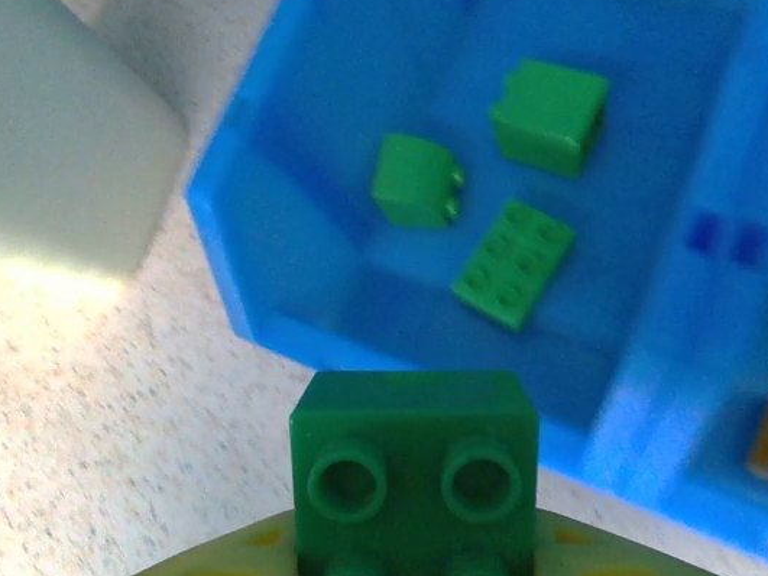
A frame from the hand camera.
Query: From end to end, how long is the green lego near column 502, row 282? Roughly is fine. Answer in a sentence.
Result: Based on the photo, the length of the green lego near column 502, row 282 is estimated at 5 cm.
Query: Quick check: the green lego near column 502, row 282 wider than 4.9 cm? Yes or no?
Result: No.
Query: How far is the green lego near column 502, row 282 to the blue tray near column 689, row 310? Roughly is fine. Answer in a sentence.
Result: Between the green lego near column 502, row 282 and the blue tray near column 689, row 310, the distance is 11 cm.
